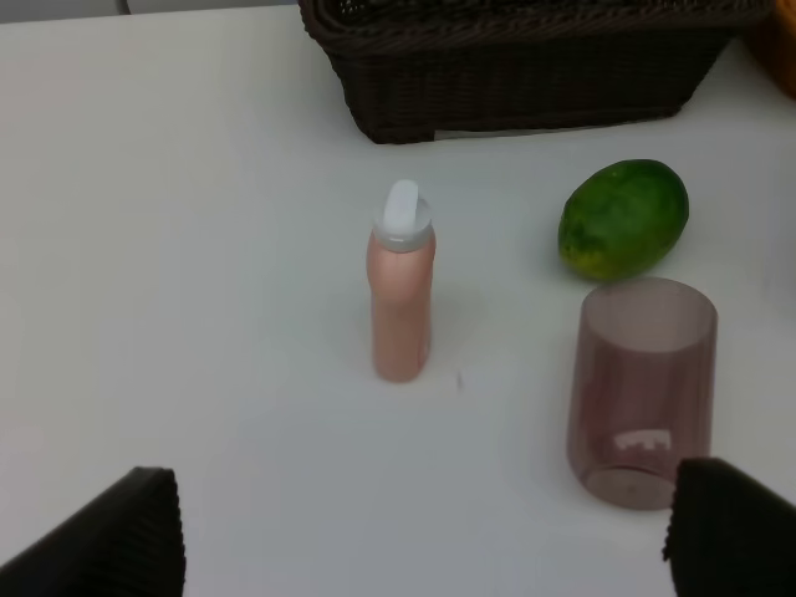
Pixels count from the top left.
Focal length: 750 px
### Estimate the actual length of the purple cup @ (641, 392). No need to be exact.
Roughly 4 inches.

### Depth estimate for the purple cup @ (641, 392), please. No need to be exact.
Roughly 13 inches.

